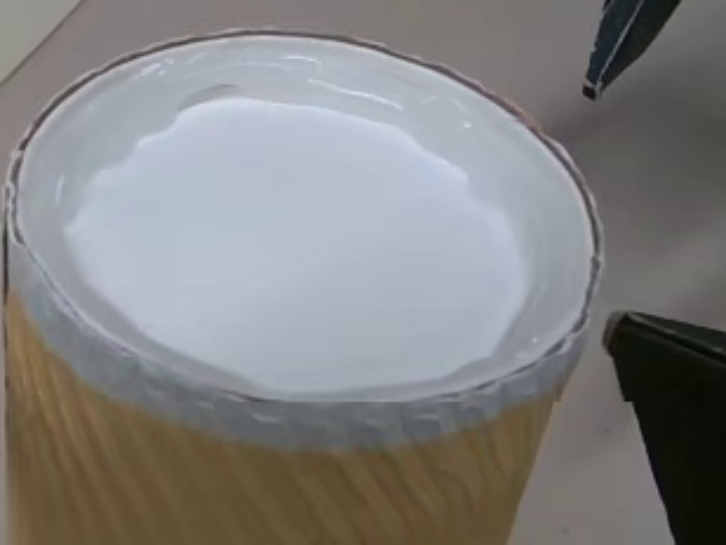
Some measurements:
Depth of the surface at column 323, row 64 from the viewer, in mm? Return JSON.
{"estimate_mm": 107}
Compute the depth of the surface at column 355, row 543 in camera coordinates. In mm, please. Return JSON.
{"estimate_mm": 89}
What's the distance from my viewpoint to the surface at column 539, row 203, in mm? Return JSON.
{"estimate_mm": 99}
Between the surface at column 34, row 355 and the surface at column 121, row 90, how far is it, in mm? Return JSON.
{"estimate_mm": 38}
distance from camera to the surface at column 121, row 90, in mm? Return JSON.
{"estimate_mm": 111}
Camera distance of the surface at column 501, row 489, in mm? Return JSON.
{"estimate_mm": 100}
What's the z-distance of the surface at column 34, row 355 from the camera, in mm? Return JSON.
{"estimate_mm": 89}
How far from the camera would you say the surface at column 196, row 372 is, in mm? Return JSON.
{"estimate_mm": 86}
